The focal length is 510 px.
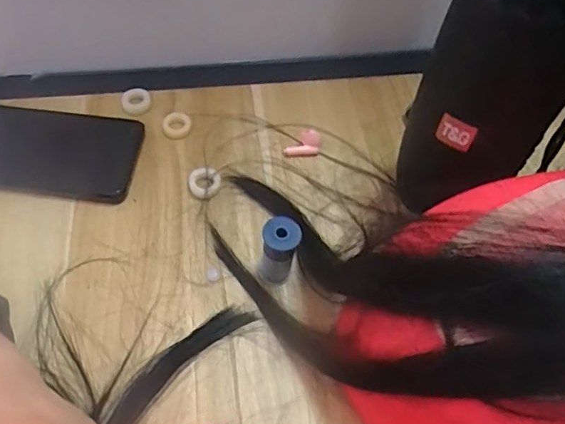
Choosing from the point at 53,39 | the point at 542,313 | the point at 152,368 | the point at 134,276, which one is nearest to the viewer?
the point at 542,313

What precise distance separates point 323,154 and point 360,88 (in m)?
0.085

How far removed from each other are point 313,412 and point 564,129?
0.670ft

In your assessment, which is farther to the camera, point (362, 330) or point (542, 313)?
point (362, 330)

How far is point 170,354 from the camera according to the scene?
0.307m

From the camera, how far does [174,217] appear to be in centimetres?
35.2

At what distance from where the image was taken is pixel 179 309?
323mm

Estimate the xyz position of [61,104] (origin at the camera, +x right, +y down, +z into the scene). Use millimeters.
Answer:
(-186, -90, 403)

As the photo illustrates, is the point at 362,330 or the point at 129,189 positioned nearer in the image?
the point at 362,330

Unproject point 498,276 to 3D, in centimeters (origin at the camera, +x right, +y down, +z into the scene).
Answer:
(8.5, 2.5, 22.4)

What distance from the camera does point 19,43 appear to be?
37.9 cm

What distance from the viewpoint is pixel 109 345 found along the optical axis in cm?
30.4

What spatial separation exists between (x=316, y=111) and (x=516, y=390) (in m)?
0.259

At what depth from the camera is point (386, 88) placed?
45.4 cm

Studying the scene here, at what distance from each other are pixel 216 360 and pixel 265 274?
6.4cm

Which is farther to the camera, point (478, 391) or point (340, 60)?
point (340, 60)

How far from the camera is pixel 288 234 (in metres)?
0.305

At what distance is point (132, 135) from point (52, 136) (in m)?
0.065

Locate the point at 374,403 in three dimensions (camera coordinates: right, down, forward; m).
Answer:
(0.043, 0.092, 0.262)

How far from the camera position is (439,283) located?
0.234 m

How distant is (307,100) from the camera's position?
428 mm

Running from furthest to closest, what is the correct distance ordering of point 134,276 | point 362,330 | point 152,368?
point 134,276
point 152,368
point 362,330

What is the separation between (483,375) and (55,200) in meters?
0.286
